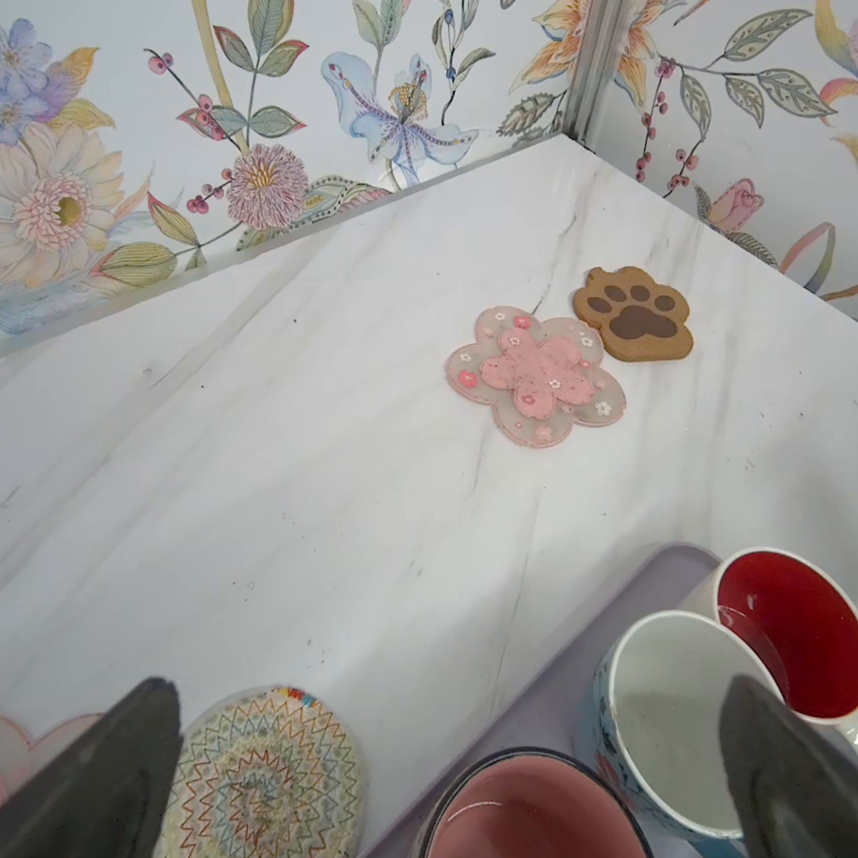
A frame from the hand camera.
[request] Along the approach direction, how far is the pink flower coaster at (532,371) past the fingertips? A rough figure will do.
[reply] 389 mm
[request] what sideways move puts the gripper in line with the pink flower coaster at (532,371)? A rough figure will do.
[reply] 78 mm right
[request] Where is the tray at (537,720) relative to my fingertips, in my own frame? A rough figure will do.
[reply] 53 mm right / 215 mm down / 148 mm forward
[request] distance from camera to the woven round coaster at (261,831)? A rough figure will do.
[reply] 285 mm
[request] How should the TCP move vertically in its camera image, up or down, to point straight at the woven round coaster at (261,831)?
[reply] down
[request] Determine if the woven round coaster at (261,831) is positioned left of the end effector.
[reply] yes
